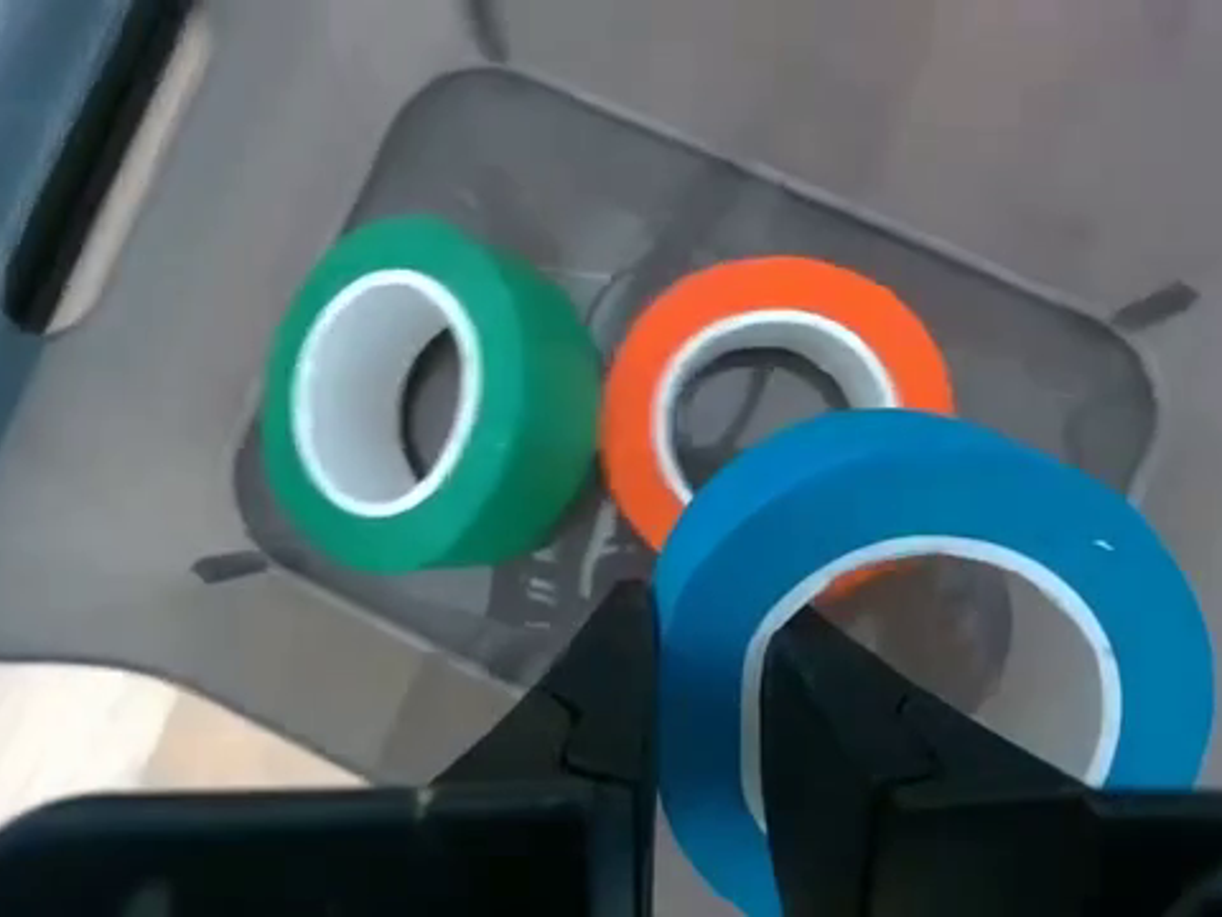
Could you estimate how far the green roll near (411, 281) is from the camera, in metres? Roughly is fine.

0.14 metres

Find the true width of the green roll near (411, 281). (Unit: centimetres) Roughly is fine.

6 centimetres

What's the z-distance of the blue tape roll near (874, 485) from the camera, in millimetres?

91 millimetres

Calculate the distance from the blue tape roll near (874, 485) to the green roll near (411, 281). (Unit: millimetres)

84 millimetres

